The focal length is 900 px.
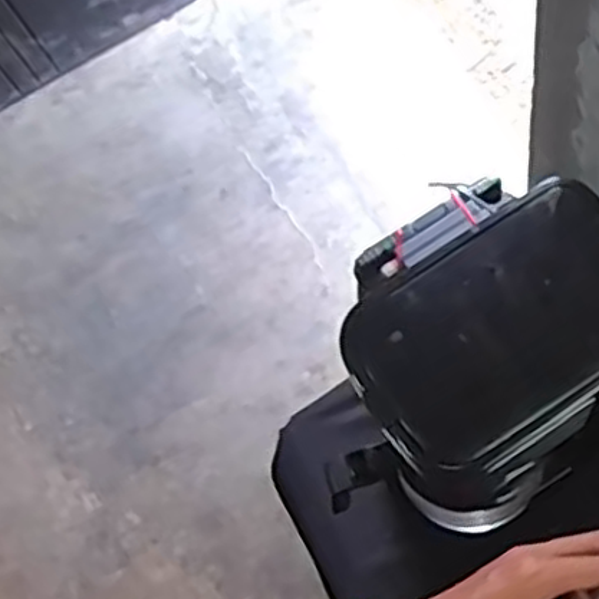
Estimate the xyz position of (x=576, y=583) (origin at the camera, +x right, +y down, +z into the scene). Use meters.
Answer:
(0.145, 0.150, 0.450)

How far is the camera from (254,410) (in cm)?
165.0

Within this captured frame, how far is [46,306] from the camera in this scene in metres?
1.737

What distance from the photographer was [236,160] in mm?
1788

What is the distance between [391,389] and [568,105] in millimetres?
630

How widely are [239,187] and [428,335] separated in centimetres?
125.6

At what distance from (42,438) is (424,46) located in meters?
1.152

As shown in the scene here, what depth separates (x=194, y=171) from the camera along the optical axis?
1.815 meters

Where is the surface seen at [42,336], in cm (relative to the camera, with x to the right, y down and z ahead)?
(-44.2, 6.9, 171.6)

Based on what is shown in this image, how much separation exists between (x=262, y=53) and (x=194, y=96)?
6.49 inches

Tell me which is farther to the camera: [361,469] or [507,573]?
[361,469]

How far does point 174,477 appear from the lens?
1575 millimetres

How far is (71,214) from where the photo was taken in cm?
178.7

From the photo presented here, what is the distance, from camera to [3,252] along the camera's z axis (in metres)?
1.791

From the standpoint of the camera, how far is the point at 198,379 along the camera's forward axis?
1.638 meters

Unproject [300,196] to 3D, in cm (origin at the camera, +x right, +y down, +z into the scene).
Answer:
(1.1, -19.9, 177.3)

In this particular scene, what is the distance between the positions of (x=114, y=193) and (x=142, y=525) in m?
0.628

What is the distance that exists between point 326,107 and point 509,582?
148.6cm

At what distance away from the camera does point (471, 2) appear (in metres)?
2.157
